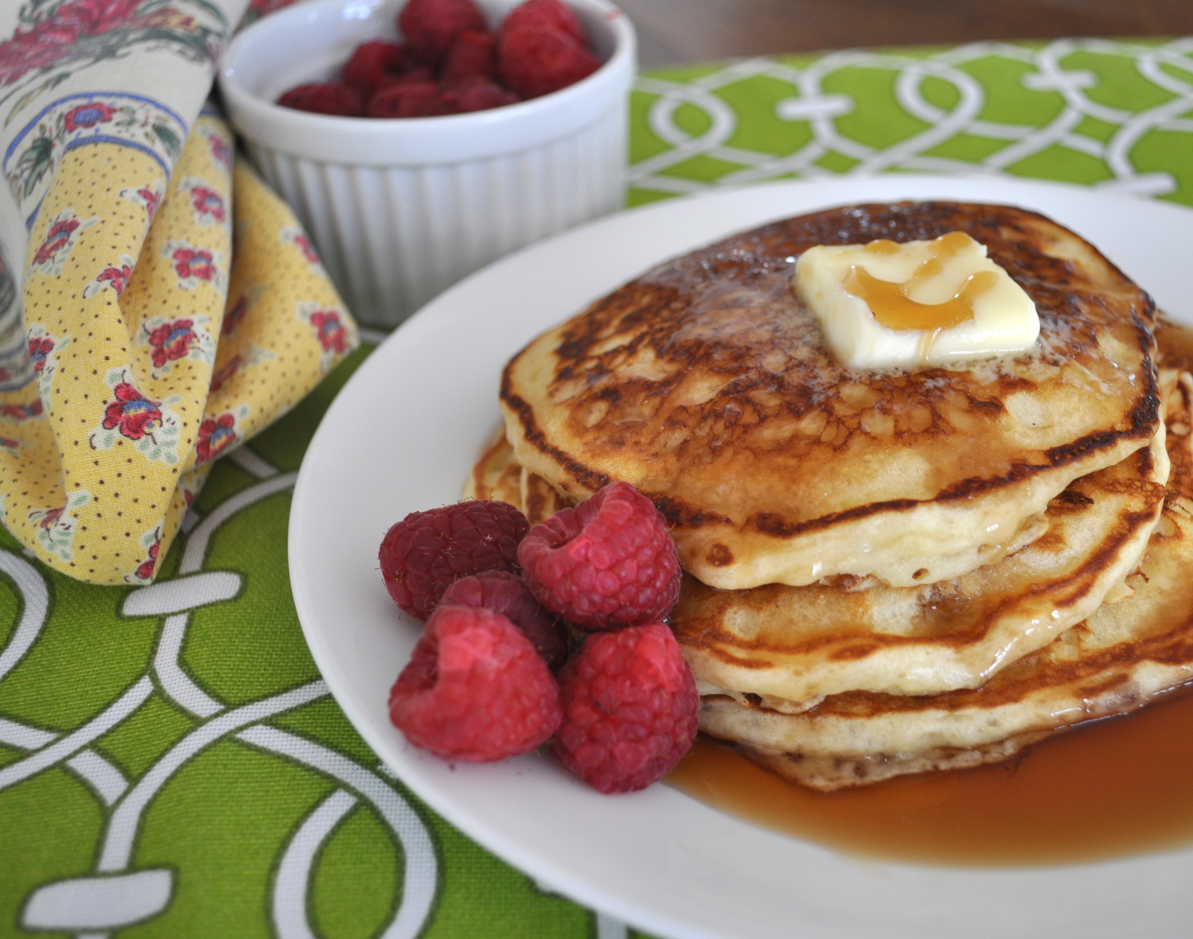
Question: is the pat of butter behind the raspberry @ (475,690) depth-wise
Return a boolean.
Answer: true

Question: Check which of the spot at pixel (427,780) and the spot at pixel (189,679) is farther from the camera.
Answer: the spot at pixel (189,679)

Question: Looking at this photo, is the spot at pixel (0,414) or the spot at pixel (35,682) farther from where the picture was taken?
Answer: the spot at pixel (0,414)

